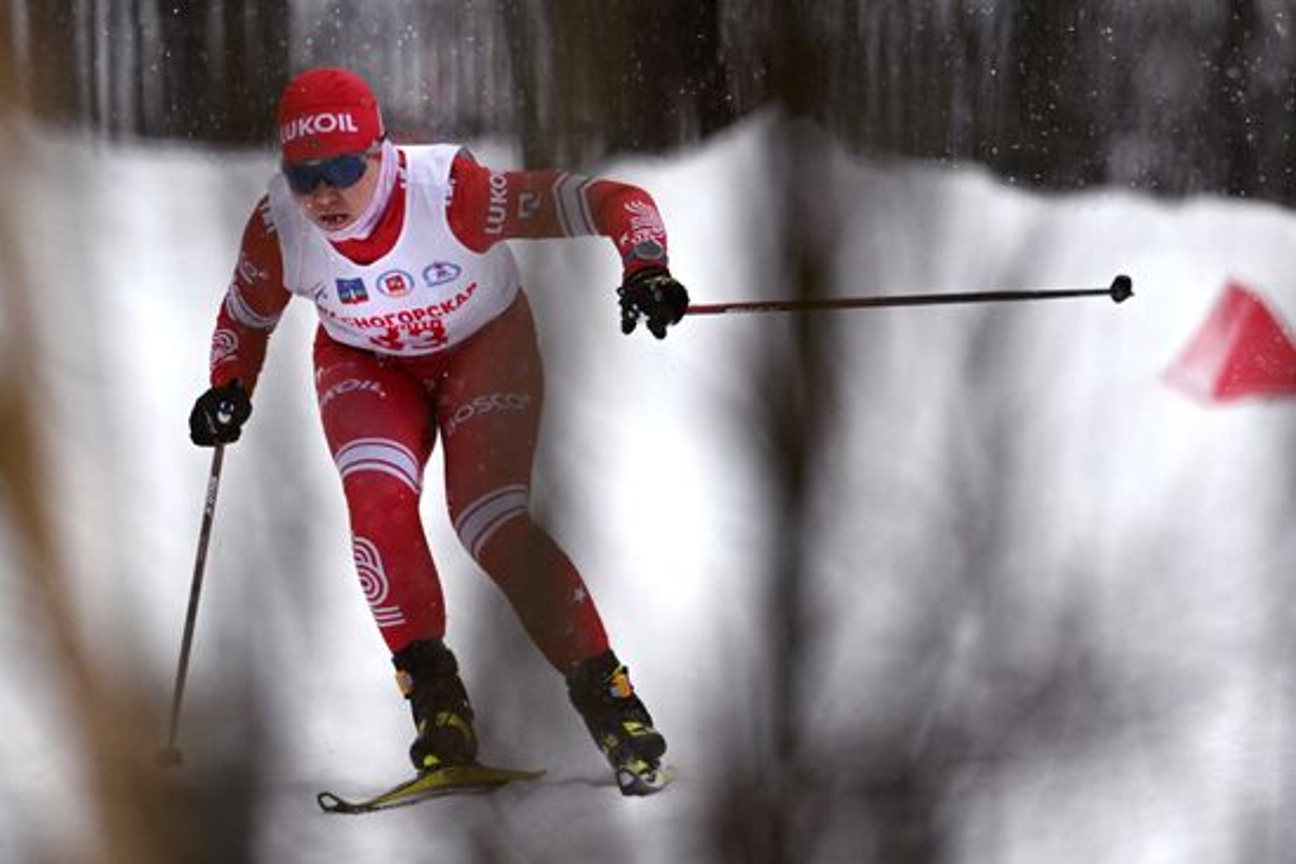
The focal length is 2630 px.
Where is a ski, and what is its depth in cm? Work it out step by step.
Pixel: (430, 787)
Edge pixels: (321, 808), (543, 771)
Apparent span = sqrt((543 - 321)^2 + (808 - 771)^2) = 225 px
Physical span ≈ 37.6 cm
Distance = focal length * physical span / apparent span = 2630 * 37.6 / 225 = 439.5 cm
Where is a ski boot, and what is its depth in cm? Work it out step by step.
Pixel: (618, 723)
Edge pixels: (585, 660), (653, 792)
Apparent span = sqrt((653 - 585)^2 + (792 - 660)^2) = 148 px
Physical span ≈ 26.5 cm
Distance = focal length * physical span / apparent span = 2630 * 26.5 / 148 = 470.9 cm
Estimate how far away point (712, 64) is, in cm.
426.9
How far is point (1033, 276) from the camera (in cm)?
372.8
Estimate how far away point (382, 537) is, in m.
5.11
